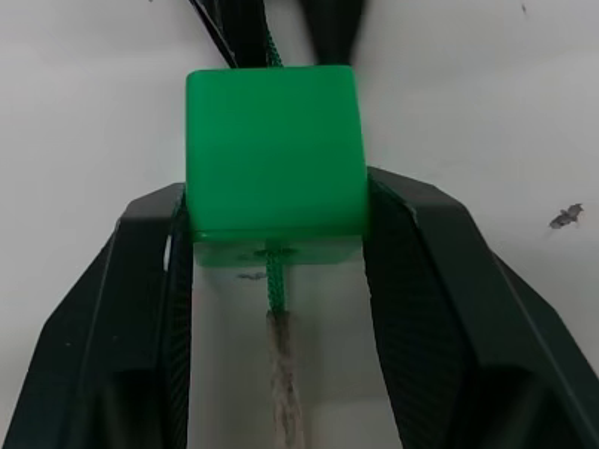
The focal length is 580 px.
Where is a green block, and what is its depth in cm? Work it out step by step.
Position in the image: (274, 161)
Edge pixels: (272, 69), (278, 252)
Apparent span = sqrt((278 - 272)^2 + (252 - 69)^2) = 183 px
Physical span: about 2.8 cm
Distance = focal length * physical span / apparent span = 580 * 2.8 / 183 = 8.9 cm
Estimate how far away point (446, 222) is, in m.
0.07
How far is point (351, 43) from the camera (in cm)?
10.5
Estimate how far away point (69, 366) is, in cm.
6.1
